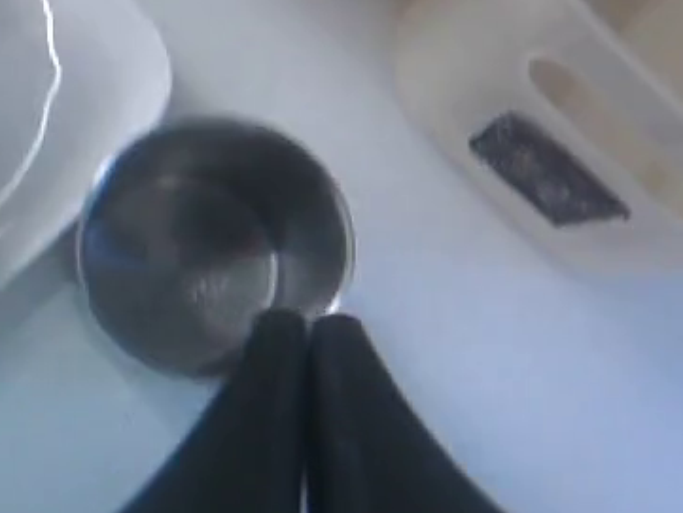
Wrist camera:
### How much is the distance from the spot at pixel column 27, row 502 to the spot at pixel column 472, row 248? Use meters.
~0.19 meters

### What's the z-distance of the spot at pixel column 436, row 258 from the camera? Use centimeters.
~37 centimeters

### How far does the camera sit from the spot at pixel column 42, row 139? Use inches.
~13 inches

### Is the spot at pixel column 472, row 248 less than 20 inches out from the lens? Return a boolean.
true

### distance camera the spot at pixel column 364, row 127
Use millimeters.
~375 millimeters

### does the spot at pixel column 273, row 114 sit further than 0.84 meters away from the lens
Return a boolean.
false

